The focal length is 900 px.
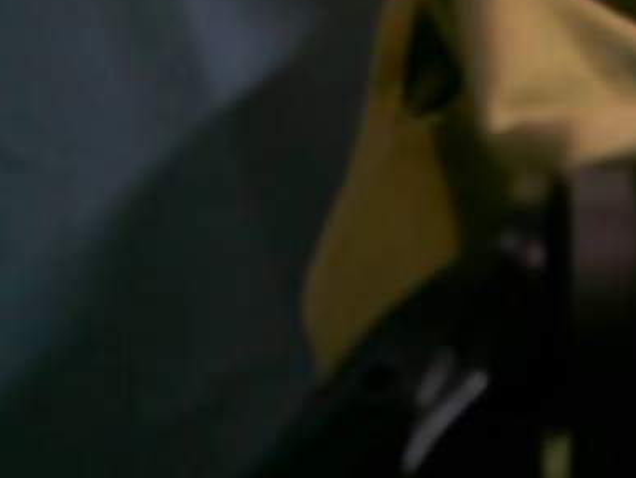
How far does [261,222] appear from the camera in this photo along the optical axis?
241 millimetres

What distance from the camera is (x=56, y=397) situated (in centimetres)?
22.8

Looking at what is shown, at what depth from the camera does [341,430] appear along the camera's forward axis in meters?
0.079

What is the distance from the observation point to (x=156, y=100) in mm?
258

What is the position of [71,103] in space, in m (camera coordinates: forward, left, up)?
(0.260, 0.058, 0.033)

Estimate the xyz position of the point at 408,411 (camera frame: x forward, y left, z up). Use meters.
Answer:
(0.079, -0.008, -0.015)

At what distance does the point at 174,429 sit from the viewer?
22.2 centimetres

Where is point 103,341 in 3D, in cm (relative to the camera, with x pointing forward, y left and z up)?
(23.3, 4.7, -2.5)

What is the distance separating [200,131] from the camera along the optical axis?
253mm

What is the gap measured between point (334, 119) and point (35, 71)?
0.247 ft

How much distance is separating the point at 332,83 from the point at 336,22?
0.020 m

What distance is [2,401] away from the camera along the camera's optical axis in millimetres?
230

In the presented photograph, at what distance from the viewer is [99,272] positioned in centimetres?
24.0

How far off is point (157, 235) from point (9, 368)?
0.144ft

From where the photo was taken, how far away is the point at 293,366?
0.225m
